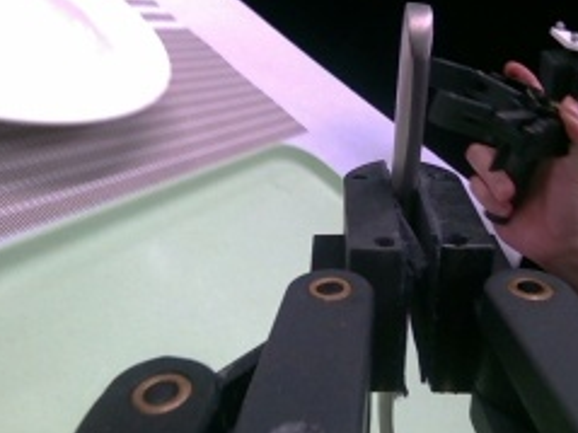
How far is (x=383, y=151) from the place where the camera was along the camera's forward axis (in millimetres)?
514

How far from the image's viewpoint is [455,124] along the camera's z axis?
36.3cm

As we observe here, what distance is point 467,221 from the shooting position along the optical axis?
85mm

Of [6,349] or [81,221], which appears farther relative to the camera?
[81,221]

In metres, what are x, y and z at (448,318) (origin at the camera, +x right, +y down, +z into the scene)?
(0.025, 0.016, 0.081)

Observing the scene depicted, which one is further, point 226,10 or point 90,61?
point 226,10

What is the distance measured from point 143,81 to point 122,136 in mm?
36

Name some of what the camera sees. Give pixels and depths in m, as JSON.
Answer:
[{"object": "silver handle", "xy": [414, 93], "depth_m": 0.090}]

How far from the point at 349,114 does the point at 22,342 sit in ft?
1.32

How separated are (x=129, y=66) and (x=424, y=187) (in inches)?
10.96

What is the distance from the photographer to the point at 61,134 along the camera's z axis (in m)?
0.30

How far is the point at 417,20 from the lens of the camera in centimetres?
8.6

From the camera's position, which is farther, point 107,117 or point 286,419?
point 107,117

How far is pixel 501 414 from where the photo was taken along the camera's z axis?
0.246ft

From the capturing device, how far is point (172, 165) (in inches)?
12.96

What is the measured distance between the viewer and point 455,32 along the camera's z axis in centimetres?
103.9

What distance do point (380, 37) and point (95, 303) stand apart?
3.282 ft

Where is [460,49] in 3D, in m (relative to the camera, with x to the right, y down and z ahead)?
(0.356, -0.347, 1.048)
